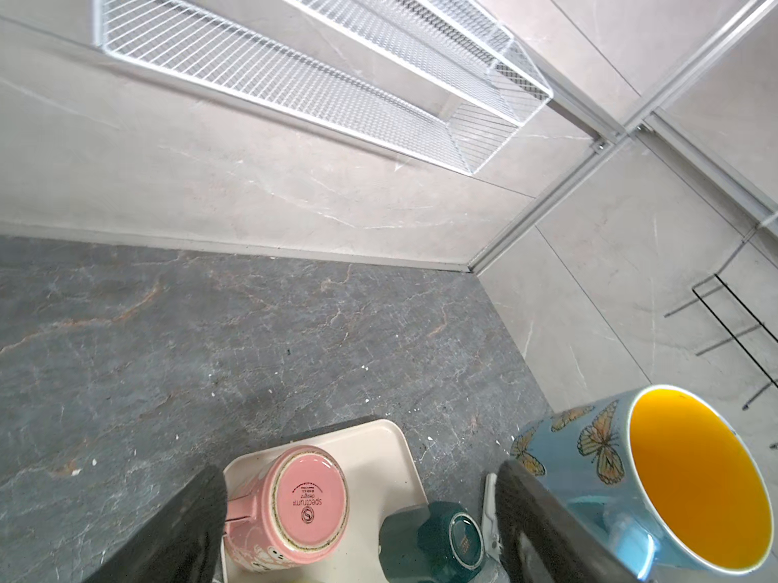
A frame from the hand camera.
If a scanner bar swept this photo starting at its right side, which would it pass over later, the green mug at [432, 550] or the pink mug at [287, 507]? Answer: the pink mug
For an observer opposite the camera and looking at it, does the green mug at [432, 550] appear to the right of the pink mug at [287, 507]? Answer: no
